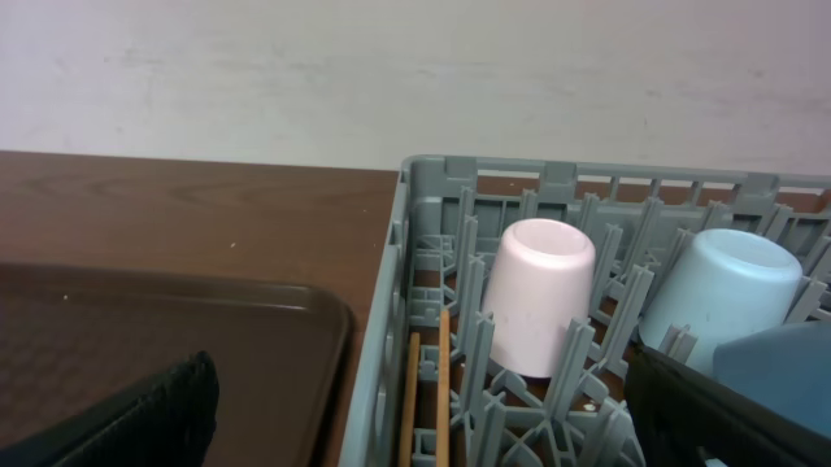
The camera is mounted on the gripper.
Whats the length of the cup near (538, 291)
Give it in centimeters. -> 9.8
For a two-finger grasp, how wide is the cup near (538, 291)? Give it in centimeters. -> 6.0
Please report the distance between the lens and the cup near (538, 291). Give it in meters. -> 0.243
